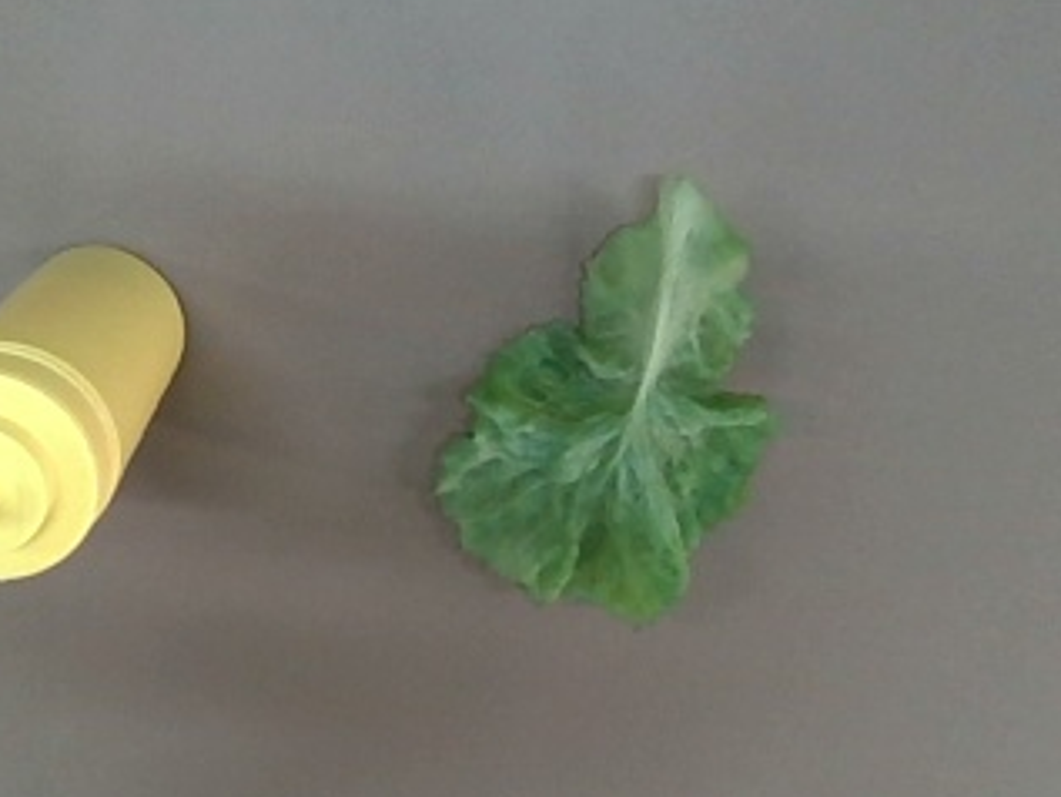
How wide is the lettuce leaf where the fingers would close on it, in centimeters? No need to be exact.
10 centimeters
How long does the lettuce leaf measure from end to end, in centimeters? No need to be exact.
16 centimeters
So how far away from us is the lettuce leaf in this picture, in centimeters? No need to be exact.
49 centimeters
